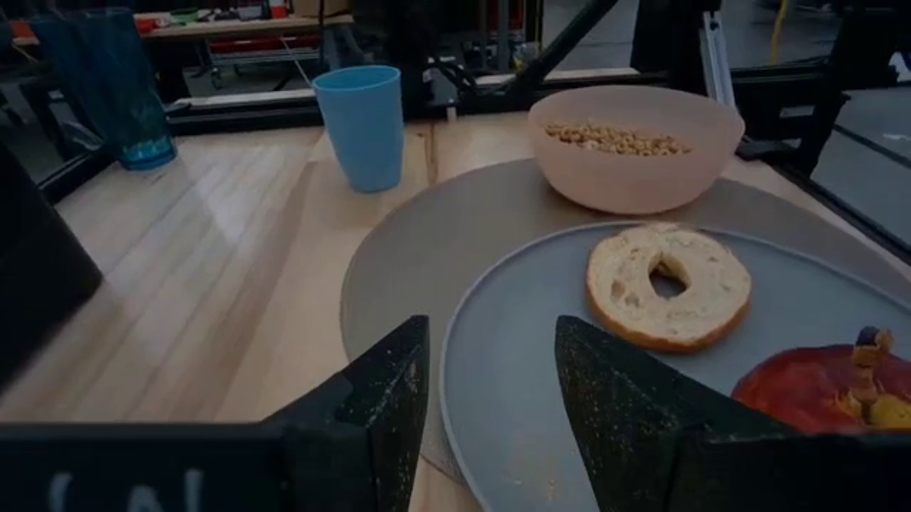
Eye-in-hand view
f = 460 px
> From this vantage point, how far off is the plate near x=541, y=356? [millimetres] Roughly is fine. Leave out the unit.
259
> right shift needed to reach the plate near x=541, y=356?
yes
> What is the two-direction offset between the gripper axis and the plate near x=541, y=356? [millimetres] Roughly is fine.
36 right / 84 down
